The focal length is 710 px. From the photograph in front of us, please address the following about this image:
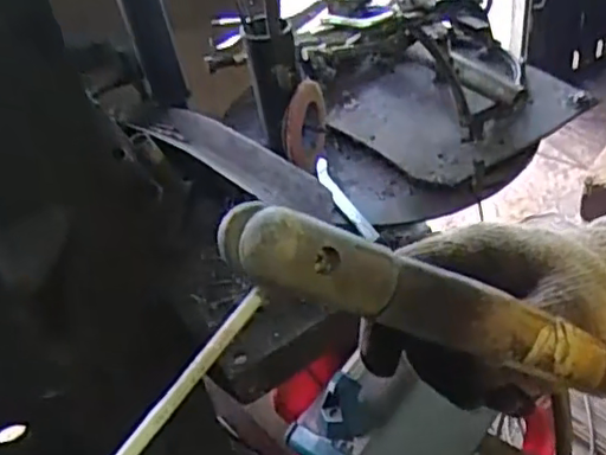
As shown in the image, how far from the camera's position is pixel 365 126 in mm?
930

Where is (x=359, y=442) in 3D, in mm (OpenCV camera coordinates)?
(82, 308, 1001)

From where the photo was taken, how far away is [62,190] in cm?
70.9

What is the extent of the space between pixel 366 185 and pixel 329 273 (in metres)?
0.648

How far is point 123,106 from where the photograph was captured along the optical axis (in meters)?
1.063

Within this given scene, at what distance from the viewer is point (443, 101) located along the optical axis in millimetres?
909

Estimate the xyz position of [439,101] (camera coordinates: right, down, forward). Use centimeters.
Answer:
(17.7, -15.9, 91.1)

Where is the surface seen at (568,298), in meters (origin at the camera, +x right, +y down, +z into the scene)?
(0.115, 0.030, 0.295)

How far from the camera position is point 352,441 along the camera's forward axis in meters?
1.002

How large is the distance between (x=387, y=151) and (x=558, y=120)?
8.64 inches

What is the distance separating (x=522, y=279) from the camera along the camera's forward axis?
0.306 metres

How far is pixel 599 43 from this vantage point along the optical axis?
250.8 centimetres

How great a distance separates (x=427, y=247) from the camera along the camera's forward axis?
321 mm

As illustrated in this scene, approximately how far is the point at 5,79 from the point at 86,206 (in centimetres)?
13.3

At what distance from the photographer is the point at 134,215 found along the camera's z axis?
0.781 metres
